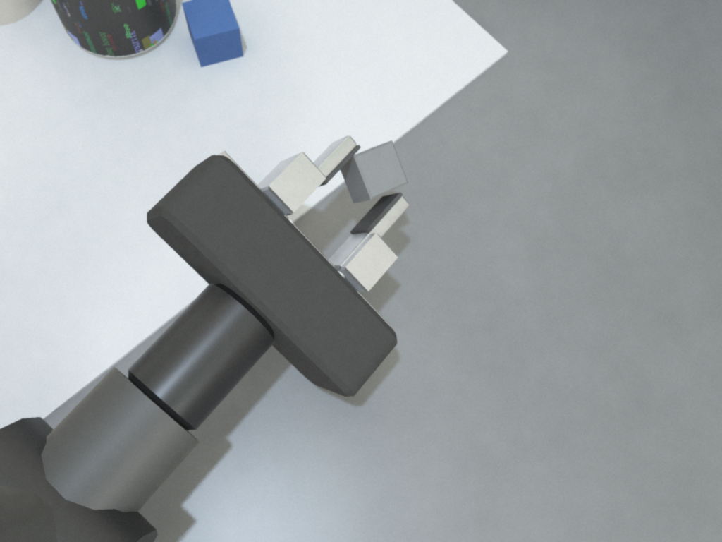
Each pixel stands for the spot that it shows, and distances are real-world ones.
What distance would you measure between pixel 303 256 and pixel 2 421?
0.201m

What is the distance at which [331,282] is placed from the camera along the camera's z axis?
1.076 feet

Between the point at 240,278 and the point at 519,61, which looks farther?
the point at 519,61

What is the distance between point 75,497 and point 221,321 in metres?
0.090

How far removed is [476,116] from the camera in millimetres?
477

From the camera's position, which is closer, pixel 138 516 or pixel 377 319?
pixel 138 516

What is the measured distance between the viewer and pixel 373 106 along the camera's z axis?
0.471m

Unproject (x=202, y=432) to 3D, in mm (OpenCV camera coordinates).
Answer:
(-87, 88, 399)

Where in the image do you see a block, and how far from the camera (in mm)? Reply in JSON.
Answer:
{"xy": [213, 30], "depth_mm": 448}

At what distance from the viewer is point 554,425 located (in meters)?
0.413

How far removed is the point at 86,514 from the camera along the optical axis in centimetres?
28.4

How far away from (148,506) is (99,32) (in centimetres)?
28.0

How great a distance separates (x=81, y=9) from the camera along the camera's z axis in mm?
424

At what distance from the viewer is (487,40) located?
19.45 inches

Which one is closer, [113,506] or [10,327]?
[113,506]

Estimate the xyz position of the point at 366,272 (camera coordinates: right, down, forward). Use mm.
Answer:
(3, 1, 349)

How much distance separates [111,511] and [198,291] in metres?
0.155

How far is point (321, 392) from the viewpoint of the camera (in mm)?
410
